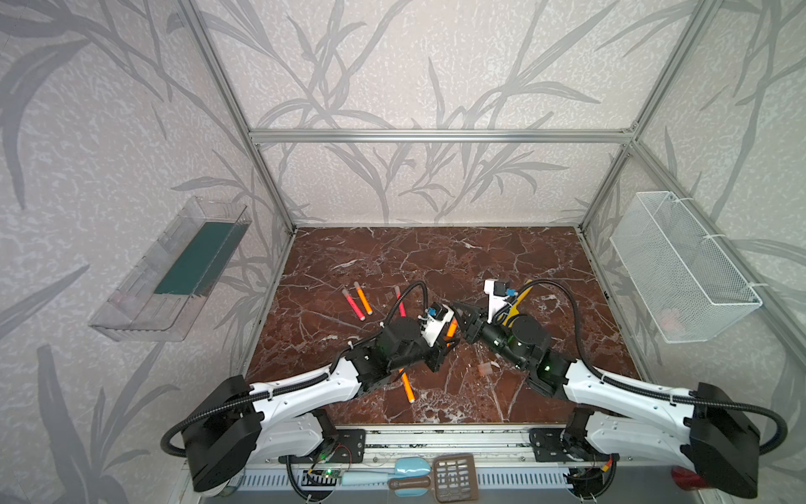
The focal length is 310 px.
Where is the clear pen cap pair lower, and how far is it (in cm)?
(485, 369), 86.8 cm
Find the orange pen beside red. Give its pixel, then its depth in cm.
(357, 285), 105.1 cm
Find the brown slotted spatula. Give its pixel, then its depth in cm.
(454, 479), 71.5 cm
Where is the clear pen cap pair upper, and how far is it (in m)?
(483, 370), 0.869 m
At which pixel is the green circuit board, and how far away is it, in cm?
(311, 477), 73.3 cm
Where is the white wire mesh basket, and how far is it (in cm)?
(693, 287), 63.4 cm
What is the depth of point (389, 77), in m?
0.862
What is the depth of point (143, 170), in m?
0.630
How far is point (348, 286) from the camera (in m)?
1.055
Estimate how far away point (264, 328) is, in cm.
96.4
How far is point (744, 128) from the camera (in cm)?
66.3
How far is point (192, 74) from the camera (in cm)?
75.8
